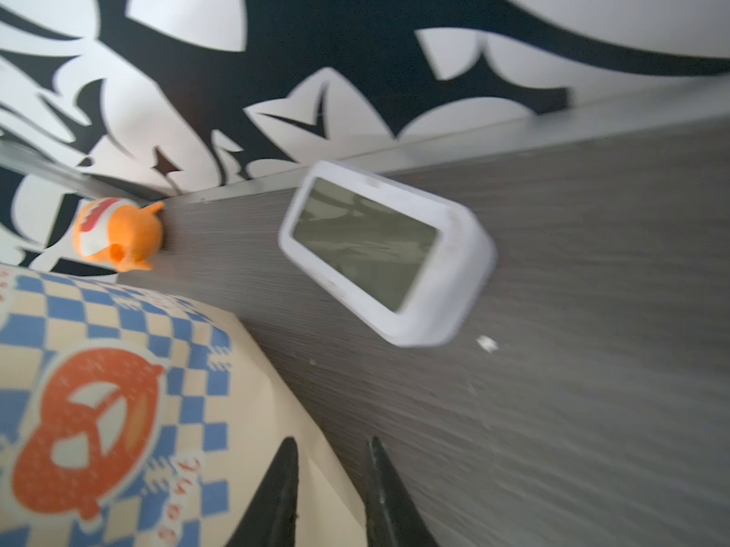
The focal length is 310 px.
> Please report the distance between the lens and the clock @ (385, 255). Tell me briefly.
Looks like 17.3 cm.
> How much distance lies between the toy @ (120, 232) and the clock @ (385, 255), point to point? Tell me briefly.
Roughly 48.8 cm in a straight line.
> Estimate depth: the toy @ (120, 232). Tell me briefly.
44.8 cm.
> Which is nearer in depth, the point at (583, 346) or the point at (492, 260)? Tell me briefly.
That's the point at (583, 346).
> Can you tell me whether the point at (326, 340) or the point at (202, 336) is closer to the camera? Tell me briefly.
It looks like the point at (202, 336) is nearer.
